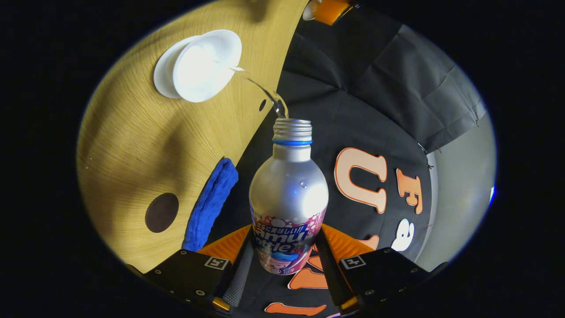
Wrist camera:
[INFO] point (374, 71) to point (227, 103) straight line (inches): 33
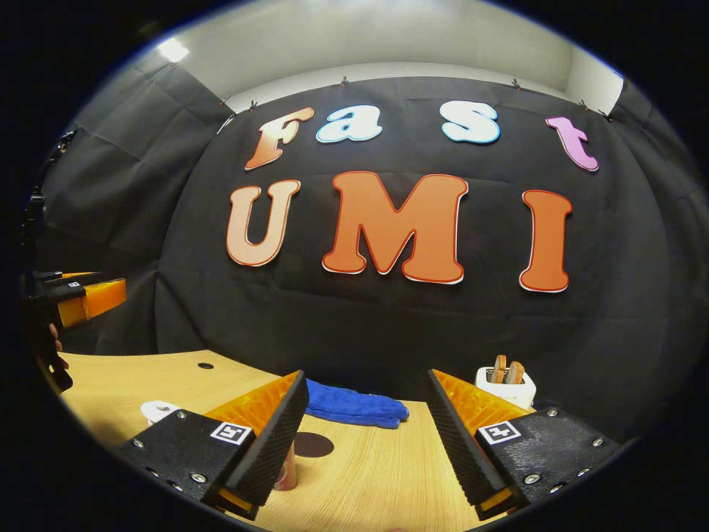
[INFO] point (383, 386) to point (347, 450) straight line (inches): 10
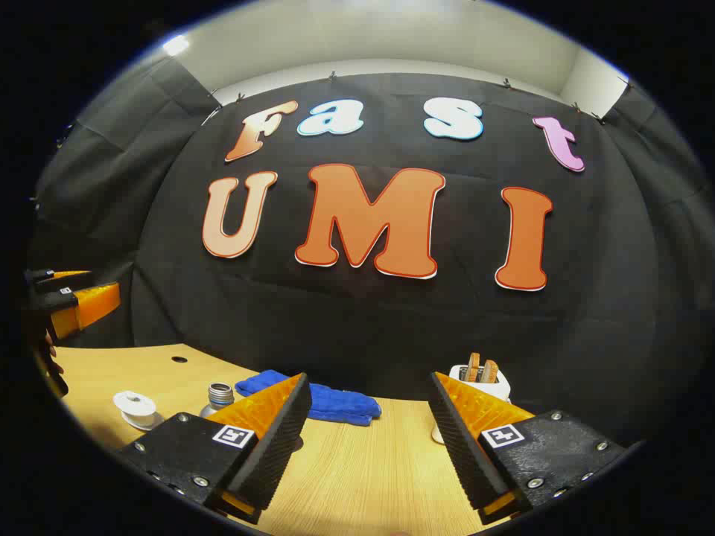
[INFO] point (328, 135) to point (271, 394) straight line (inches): 29
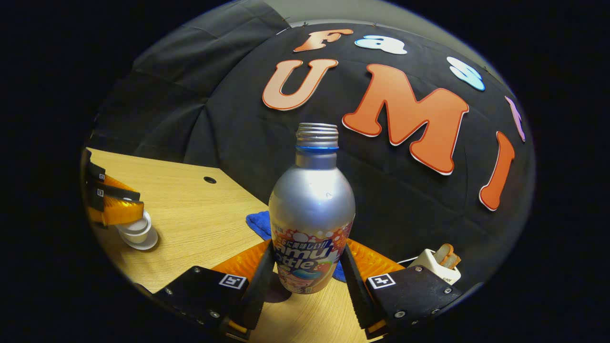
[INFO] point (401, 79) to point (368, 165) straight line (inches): 13
